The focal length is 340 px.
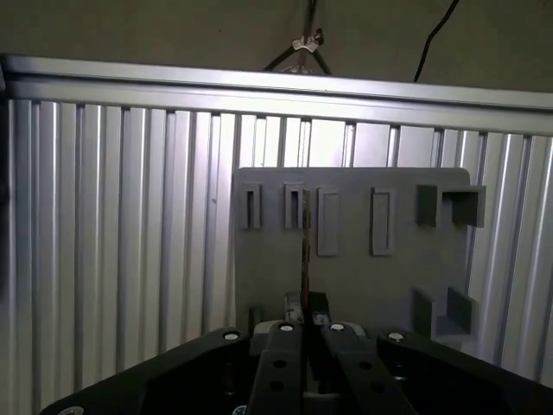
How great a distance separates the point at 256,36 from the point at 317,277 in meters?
0.915

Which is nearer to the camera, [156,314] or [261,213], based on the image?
[261,213]

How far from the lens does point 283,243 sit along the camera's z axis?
0.984ft

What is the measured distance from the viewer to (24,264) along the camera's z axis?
31.0cm

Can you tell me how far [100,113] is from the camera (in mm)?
297

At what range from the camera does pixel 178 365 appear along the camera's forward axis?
3.79 inches

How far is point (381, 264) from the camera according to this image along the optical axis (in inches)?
11.89

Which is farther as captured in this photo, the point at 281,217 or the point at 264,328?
the point at 281,217

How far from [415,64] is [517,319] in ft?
2.988

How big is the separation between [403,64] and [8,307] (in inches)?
42.73

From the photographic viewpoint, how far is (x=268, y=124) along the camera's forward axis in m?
0.299

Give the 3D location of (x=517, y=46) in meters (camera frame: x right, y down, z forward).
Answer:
(0.725, -0.498, 1.020)

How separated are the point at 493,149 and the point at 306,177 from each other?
0.170 m

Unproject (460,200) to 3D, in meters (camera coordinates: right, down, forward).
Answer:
(0.154, -0.009, 0.286)

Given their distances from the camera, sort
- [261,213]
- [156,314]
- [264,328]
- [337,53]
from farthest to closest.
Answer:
[337,53] > [156,314] > [261,213] > [264,328]

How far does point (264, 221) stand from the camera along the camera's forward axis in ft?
0.977

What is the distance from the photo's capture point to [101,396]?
82 millimetres

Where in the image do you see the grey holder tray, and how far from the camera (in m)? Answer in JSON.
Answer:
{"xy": [397, 277], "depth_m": 0.303}
